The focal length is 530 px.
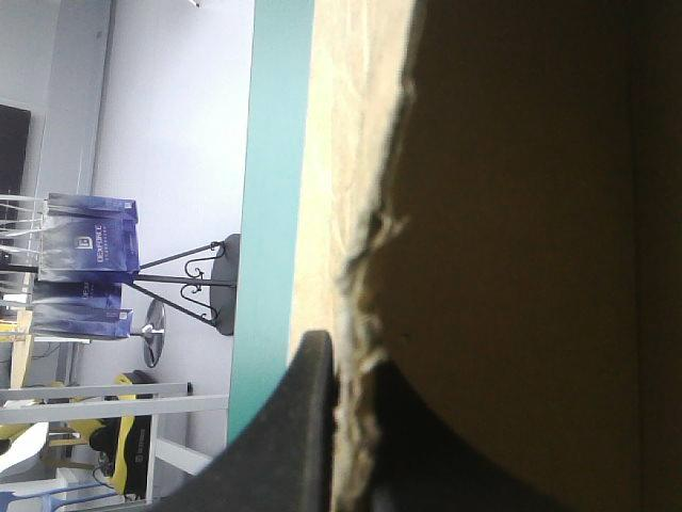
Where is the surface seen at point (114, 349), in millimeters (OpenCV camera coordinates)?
(-1893, 1018, 4526)

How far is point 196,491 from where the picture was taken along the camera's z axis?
0.063 meters

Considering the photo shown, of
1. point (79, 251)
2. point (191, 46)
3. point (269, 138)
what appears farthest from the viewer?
point (191, 46)

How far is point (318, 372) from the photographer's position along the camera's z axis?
0.095 m

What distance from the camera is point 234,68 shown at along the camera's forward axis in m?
3.246

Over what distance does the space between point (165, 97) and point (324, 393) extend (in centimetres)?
431.8

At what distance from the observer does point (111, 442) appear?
359.5 centimetres

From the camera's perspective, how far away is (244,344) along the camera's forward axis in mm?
546

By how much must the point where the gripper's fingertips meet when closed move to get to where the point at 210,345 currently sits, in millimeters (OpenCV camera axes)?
(-776, 675, 3120)

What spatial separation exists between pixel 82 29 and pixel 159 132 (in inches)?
51.56

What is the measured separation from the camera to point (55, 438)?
4.205m

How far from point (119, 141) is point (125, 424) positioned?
8.362ft

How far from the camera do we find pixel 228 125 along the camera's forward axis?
320.5 cm

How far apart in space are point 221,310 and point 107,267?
2.364 feet

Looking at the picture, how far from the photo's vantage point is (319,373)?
0.094 m

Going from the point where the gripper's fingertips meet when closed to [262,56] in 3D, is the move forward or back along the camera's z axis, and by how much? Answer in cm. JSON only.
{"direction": "forward", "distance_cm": 48.8}

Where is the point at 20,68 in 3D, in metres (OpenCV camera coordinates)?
(-2.505, -1.279, 4.224)

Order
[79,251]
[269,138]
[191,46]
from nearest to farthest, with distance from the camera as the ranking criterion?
1. [269,138]
2. [79,251]
3. [191,46]

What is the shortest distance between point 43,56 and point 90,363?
2734mm

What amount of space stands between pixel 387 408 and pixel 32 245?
3.153 m

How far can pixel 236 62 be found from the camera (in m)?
3.247

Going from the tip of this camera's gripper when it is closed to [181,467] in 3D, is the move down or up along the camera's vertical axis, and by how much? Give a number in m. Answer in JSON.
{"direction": "down", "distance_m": 1.329}

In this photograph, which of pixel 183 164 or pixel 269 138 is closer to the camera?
pixel 269 138

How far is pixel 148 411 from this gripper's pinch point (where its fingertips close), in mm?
2203

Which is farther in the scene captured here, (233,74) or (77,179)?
(77,179)

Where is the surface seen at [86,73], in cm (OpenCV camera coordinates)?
(-212.6, -133.6, 452.8)
